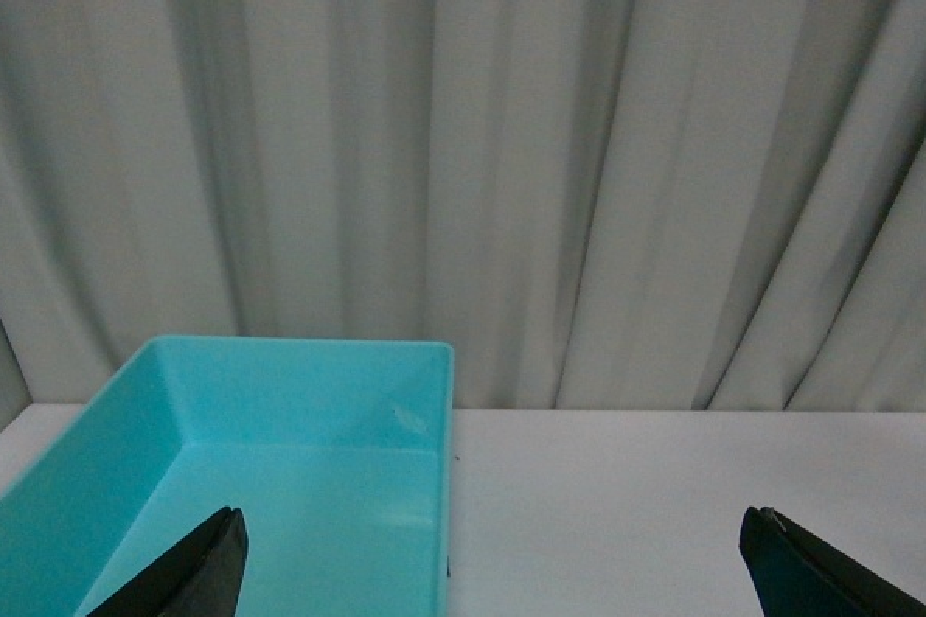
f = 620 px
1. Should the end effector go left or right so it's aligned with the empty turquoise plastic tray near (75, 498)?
Left
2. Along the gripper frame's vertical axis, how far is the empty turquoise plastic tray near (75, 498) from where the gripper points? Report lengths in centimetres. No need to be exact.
19 centimeters down
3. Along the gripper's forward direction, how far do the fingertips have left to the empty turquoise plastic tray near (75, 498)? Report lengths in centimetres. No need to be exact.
~22 centimeters
